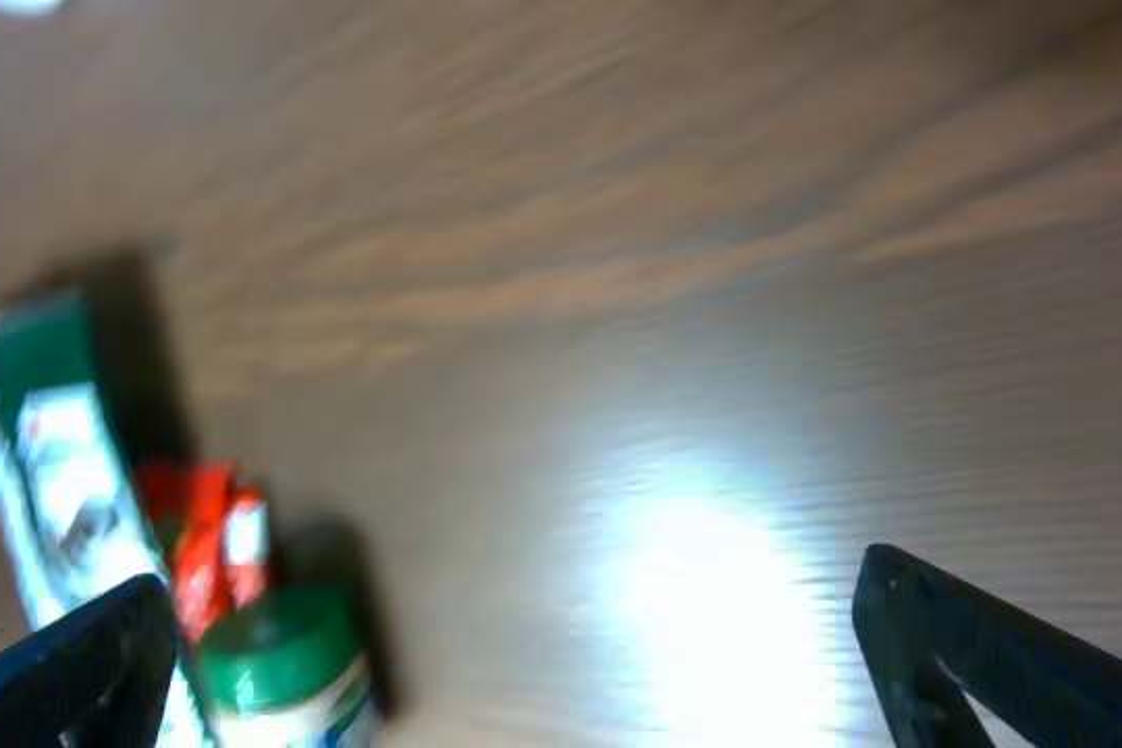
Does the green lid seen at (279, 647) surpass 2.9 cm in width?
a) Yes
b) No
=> a) Yes
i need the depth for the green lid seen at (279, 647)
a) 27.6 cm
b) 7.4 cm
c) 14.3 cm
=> a) 27.6 cm
